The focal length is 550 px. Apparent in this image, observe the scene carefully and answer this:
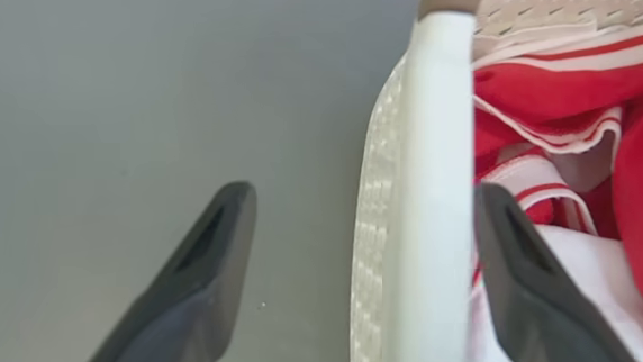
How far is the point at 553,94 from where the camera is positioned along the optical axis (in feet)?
0.550

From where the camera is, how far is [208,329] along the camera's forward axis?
0.084 m

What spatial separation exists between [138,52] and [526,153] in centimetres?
14.4

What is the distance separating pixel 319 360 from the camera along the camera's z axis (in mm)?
214

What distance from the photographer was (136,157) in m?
0.207

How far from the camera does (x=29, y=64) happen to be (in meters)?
0.200

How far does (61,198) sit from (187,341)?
5.74 inches

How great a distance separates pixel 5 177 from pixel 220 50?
0.090 meters

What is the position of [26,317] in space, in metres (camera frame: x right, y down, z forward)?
(-0.106, 0.049, 0.200)

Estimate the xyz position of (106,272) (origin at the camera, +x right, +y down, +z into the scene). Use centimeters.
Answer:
(-7.9, 3.3, 20.4)

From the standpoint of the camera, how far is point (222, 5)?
0.212 m

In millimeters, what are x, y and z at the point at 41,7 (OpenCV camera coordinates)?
(-102, -63, 200)

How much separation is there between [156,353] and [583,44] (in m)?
0.154

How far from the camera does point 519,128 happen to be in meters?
0.170

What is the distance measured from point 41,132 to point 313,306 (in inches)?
4.69

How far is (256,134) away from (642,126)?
0.133 m

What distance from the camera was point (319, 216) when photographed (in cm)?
21.5

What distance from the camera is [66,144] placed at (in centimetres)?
20.2
